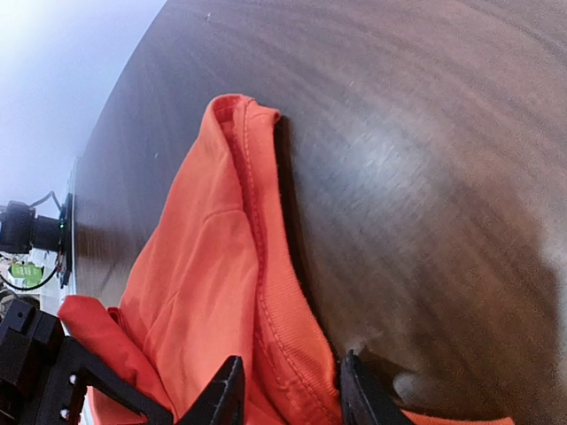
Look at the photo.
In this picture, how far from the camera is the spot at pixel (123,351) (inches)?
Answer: 6.1
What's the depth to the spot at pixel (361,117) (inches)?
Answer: 4.5
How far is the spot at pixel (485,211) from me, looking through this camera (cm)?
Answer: 7.8
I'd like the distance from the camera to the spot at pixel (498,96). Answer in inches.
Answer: 3.1
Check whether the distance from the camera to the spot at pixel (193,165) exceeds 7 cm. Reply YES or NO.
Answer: YES
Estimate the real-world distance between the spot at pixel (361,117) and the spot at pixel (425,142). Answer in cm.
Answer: 3.0
